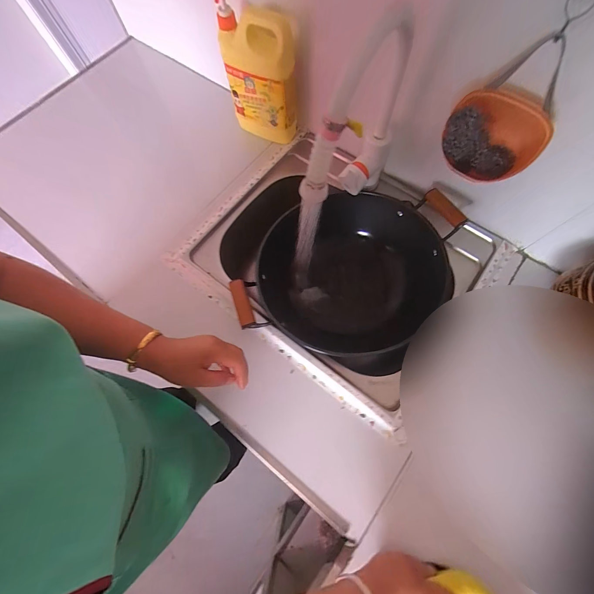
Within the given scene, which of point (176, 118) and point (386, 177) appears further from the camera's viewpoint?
point (176, 118)

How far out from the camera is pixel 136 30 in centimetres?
85.1

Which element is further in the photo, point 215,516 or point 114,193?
point 114,193

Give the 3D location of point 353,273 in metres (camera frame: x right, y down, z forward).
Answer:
(0.123, -0.051, 0.598)

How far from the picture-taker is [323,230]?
601mm

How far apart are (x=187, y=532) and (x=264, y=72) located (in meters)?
1.34

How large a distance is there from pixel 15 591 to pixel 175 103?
124.6 cm

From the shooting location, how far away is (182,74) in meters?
0.82

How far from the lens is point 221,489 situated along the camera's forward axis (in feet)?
3.27

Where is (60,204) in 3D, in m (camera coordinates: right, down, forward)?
(-1.333, -0.519, 1.549)

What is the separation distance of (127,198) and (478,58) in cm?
157.0

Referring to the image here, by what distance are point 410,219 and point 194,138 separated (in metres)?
0.99

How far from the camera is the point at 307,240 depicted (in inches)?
19.61

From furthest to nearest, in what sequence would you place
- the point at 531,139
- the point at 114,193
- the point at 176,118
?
the point at 114,193 > the point at 176,118 > the point at 531,139

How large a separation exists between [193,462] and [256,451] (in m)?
0.28

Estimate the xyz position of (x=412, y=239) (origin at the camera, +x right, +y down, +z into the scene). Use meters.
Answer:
(0.232, -0.116, 0.553)

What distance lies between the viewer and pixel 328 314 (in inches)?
23.19

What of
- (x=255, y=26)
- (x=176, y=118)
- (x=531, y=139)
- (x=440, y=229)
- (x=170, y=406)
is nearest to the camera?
(x=531, y=139)

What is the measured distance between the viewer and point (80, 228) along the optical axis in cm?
155.4

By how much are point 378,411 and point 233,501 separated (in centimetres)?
85.0

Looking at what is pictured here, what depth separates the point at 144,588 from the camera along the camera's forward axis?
847 millimetres

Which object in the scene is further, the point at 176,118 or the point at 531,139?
the point at 176,118

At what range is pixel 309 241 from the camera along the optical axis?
19.76 inches
